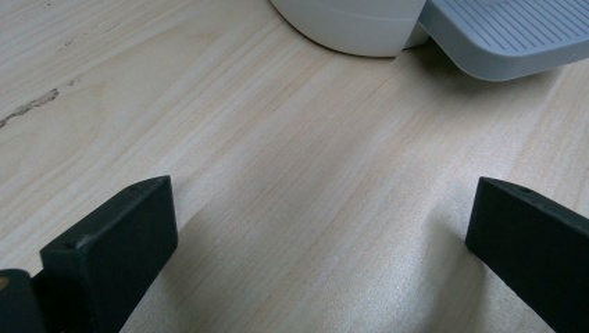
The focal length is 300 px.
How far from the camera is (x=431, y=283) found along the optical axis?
0.307 ft

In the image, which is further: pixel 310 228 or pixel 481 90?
pixel 481 90

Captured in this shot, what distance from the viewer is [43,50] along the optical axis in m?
0.137

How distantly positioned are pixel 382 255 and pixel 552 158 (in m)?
0.078

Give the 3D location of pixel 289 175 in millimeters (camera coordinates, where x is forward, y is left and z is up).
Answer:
(110, 2, -3)

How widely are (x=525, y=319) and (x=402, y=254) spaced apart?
0.128 feet

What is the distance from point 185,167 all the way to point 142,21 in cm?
8.6

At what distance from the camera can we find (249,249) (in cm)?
9.8

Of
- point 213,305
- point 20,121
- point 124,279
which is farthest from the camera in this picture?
point 20,121

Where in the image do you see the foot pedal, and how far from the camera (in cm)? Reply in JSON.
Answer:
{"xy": [507, 33], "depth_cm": 10.0}

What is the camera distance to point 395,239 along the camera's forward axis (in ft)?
0.328

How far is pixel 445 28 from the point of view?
106mm

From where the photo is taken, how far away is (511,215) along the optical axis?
7.2 cm

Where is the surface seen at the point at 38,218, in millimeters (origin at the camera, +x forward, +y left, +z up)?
(102, 88, -18)

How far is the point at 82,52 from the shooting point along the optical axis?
5.39 inches

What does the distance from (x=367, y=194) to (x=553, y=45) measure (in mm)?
77

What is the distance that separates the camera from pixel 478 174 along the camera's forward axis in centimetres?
11.1

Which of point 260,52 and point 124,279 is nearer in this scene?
point 124,279
